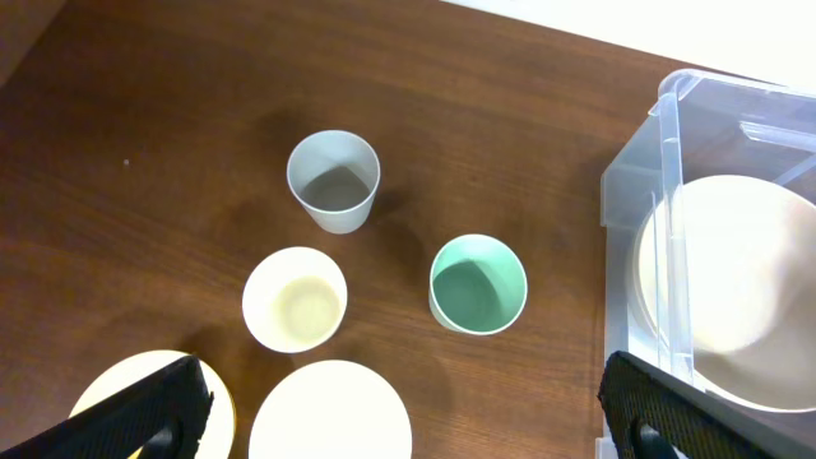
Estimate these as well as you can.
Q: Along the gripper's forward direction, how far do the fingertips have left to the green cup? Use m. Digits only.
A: 0.261
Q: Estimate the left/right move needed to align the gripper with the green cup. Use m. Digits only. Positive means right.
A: +0.064
